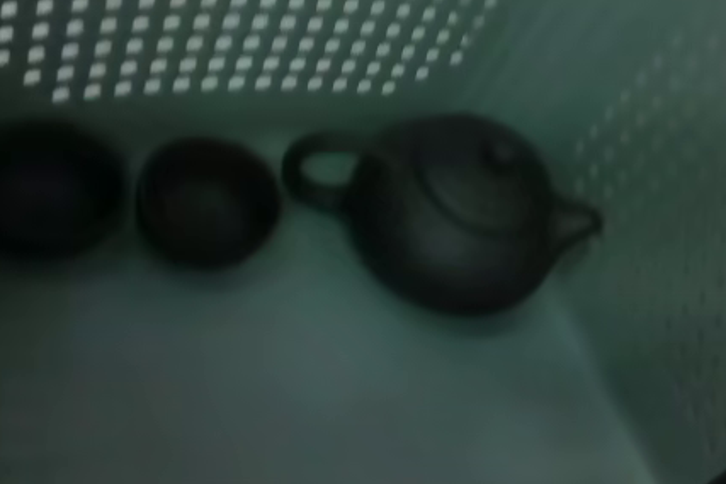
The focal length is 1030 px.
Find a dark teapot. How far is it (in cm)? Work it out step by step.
Pixel: (458, 221)
Opposite edges: (369, 267), (503, 128)
Size in pixels = sqrt((503 - 369)^2 + (267 - 128)^2) = 193 px
Real size: about 7.4 cm
Distance from the camera = focal length * real size / size in pixels = 1030 * 7.4 / 193 = 39.5 cm
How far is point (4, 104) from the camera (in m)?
0.33
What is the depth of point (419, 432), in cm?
34.8
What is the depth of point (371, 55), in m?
0.38
